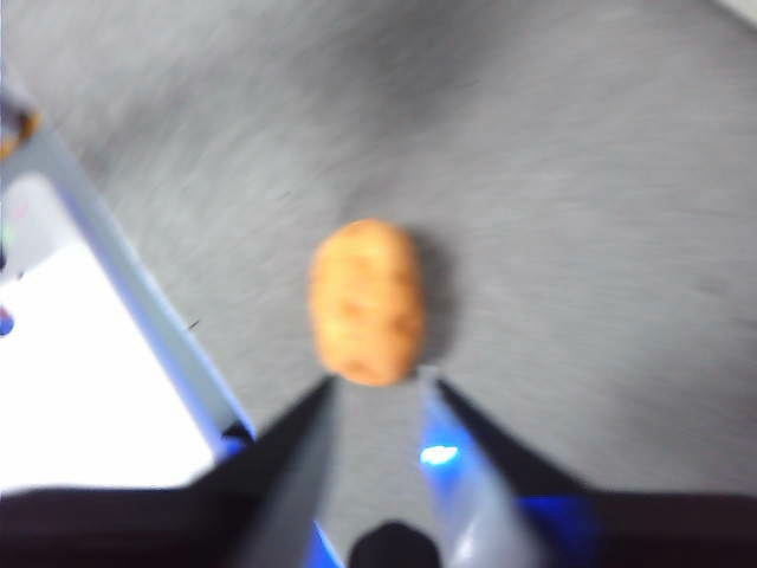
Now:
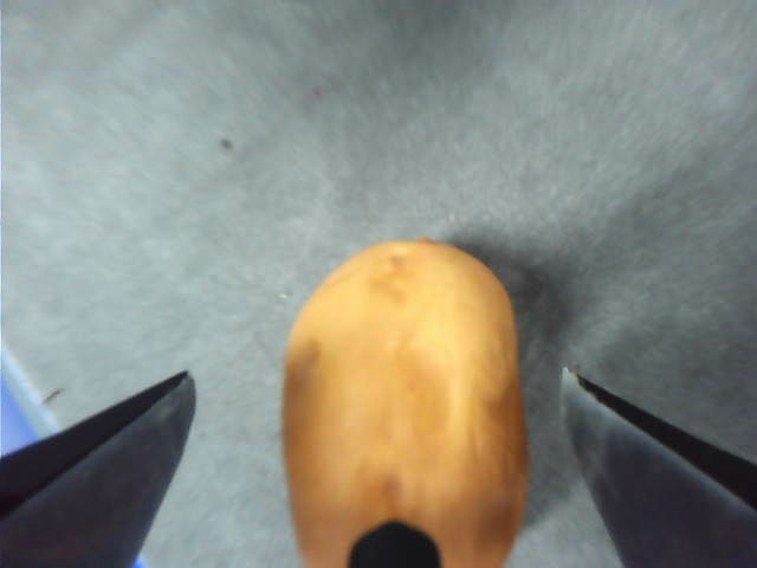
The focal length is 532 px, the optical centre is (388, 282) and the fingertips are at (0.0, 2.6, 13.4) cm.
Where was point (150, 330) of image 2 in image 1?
[245, 287]
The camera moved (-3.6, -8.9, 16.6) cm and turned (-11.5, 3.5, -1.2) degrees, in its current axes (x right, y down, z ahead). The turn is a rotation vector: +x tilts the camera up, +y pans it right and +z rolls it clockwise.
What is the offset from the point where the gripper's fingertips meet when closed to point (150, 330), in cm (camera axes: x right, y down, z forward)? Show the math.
In image 1: (245, 287)
Lens distortion: small
Corrected for the turn = (245, 287) rotated by (11.5, -3.5, 1.2) degrees = (207, 175)
Shift in y = 175 - 330 = -155 px
Pixels from centre = 175 - 282 = -107 px
Depth = (focal length * move down - pixels from centre * move ahead) / shift = (532 * (-8.9) - (-107) * 16.6) / (-155) = (-4734.8 - (-1776.2)) / (-155) = -2958.6 / (-155) = 19.1 cm
Right of the camera = (x - centre x) * depth / focal length = (150 - 388) * 19.1 / 532 = -8.5 cm
Down from the camera = (y - centre y) * depth / focal length = (330 - 282) * 19.1 / 532 = 1.7 cm
From the fingertips = (right, down, depth) - fingertips = (-8.5, 1.7, 19.1) - (0.0, 2.6, 13.4) = (-8.5, -0.9, 5.7) cm
Between the fingers? no
